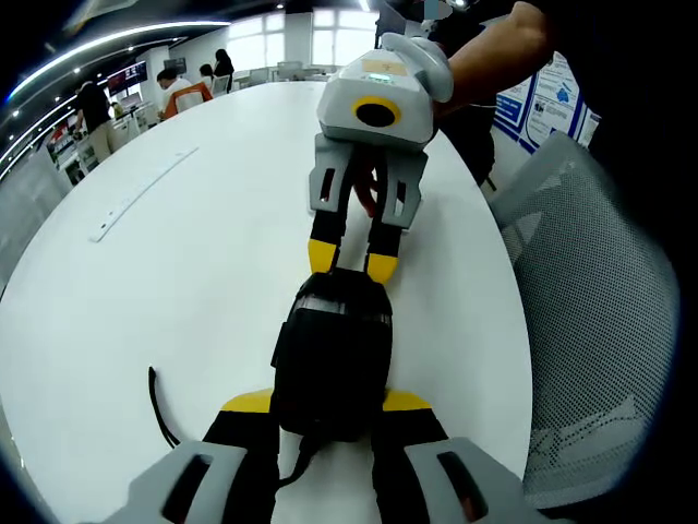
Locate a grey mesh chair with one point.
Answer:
(589, 326)

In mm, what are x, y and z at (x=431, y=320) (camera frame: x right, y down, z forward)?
(79, 36, 182)

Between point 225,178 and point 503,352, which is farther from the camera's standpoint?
point 225,178

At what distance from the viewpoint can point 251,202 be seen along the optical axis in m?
0.267

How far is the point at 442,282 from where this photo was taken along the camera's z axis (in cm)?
20.4

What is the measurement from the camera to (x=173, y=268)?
20.6 centimetres

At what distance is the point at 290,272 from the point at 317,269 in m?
0.039

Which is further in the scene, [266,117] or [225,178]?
[266,117]

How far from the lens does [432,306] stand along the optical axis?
0.621 feet

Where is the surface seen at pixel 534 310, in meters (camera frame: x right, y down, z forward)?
(0.263, 0.044, 0.223)

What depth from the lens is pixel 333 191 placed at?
0.165 metres

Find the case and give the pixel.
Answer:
[333,348]

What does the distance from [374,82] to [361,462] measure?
0.751 feet

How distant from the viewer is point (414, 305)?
0.190 m

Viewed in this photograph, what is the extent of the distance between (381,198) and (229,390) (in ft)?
0.613

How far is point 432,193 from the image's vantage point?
291 mm

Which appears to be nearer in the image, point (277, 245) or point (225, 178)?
point (277, 245)

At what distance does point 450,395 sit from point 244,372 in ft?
0.514

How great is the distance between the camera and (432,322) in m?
0.180
